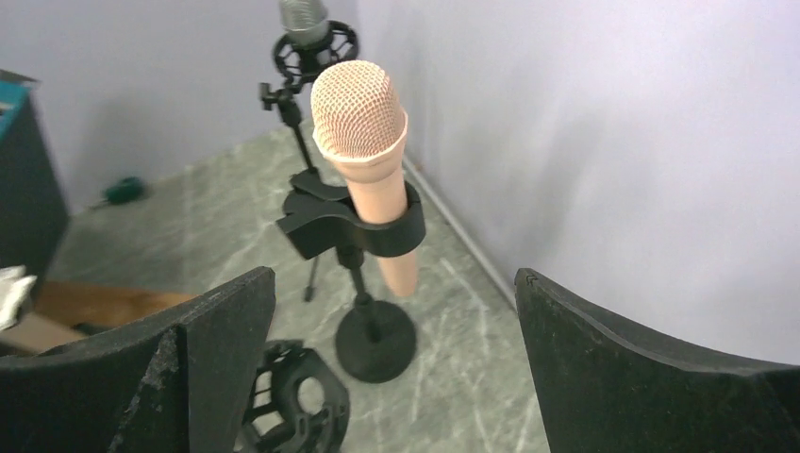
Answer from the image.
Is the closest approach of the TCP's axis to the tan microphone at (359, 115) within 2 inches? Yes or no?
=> Yes.
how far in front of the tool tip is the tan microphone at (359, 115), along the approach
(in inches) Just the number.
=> 3.2
